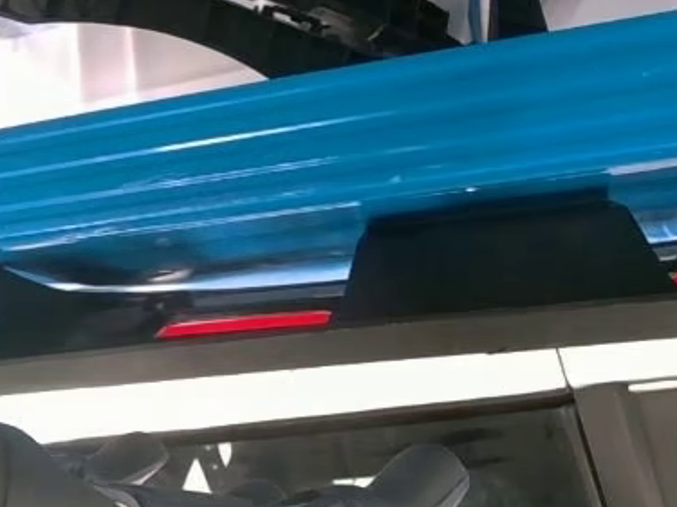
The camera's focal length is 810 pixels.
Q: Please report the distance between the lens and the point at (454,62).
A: Approximately 7.0 in
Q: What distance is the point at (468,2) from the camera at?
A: Approximately 14.3 in
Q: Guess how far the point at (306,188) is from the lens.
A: Approximately 7.4 in
